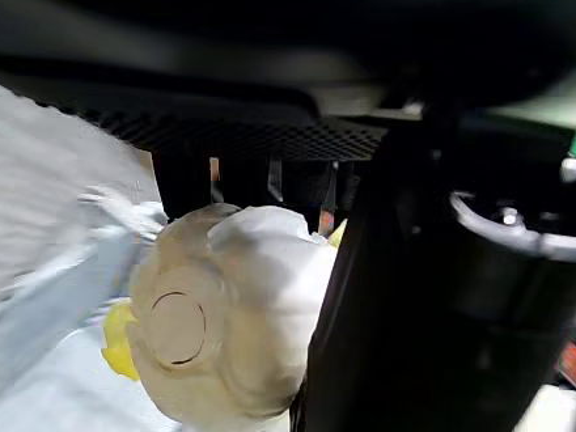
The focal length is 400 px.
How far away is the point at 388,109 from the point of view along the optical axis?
64 millimetres

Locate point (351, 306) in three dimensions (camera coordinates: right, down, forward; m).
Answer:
(0.011, 0.015, 0.065)

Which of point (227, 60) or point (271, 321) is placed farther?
point (271, 321)

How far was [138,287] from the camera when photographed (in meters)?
0.129

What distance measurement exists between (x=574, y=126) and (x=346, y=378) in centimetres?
5.1

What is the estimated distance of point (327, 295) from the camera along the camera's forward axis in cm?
7.2

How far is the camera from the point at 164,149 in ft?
0.330

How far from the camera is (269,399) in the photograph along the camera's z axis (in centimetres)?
10.8

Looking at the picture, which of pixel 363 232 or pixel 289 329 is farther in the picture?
pixel 289 329

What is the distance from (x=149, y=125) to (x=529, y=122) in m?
0.066

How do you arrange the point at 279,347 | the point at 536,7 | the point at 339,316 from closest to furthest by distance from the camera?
the point at 536,7 < the point at 339,316 < the point at 279,347

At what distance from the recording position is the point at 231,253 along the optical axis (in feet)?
0.391

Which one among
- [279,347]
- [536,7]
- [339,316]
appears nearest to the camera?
[536,7]

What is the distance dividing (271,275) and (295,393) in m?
0.033

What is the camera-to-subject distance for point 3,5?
0.054m

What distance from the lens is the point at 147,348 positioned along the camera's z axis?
0.409 feet

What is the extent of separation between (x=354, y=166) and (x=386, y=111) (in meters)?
0.068

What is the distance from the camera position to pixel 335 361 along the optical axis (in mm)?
69

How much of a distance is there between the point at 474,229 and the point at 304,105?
0.104 ft

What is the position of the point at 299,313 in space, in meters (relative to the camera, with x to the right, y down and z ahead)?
(0.003, 0.028, 0.110)

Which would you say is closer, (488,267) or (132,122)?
(488,267)

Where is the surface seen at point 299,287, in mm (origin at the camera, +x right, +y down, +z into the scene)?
(3, 21, 113)
